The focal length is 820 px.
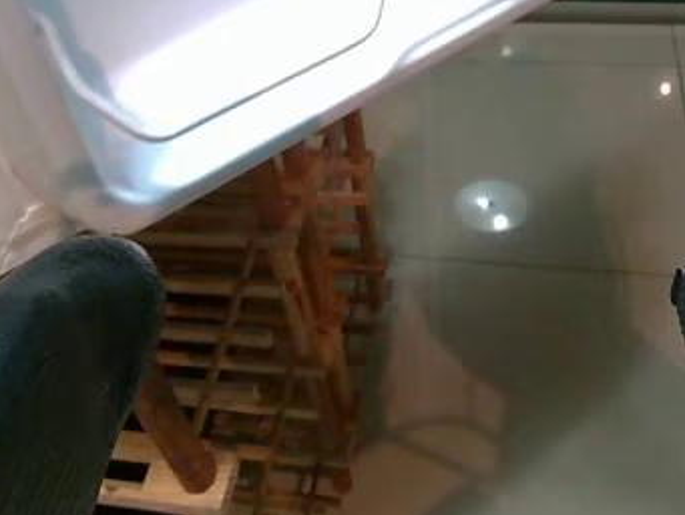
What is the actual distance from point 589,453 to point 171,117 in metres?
0.770

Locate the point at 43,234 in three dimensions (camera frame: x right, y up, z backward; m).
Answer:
(-0.111, 0.009, -0.305)

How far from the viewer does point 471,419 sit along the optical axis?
0.976 metres

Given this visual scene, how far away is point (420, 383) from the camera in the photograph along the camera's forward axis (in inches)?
39.81

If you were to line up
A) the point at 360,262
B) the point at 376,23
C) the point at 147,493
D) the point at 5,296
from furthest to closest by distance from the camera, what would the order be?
the point at 360,262
the point at 147,493
the point at 376,23
the point at 5,296

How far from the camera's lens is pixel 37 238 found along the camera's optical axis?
308 millimetres

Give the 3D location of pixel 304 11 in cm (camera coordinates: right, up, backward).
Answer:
(-1.6, 10.1, -33.3)

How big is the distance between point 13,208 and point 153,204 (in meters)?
0.057

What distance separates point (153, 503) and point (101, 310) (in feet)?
1.394

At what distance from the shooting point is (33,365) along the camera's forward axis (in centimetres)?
6.8

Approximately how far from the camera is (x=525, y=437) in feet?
3.133

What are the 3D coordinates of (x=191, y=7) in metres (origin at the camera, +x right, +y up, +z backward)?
(-0.059, 0.098, -0.315)

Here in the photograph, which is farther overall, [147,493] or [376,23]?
[147,493]

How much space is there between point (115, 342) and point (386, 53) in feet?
0.797

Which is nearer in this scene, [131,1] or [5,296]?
[5,296]

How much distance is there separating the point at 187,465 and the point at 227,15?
24.9cm

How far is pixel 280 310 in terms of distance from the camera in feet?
2.264

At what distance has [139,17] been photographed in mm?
305

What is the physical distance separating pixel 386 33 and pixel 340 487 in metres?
0.699

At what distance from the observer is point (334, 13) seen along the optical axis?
33.2 cm

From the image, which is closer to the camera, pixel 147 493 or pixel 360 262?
pixel 147 493

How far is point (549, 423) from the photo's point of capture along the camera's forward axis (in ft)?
3.158

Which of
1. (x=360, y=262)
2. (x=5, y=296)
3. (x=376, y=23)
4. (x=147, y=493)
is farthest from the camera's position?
(x=360, y=262)
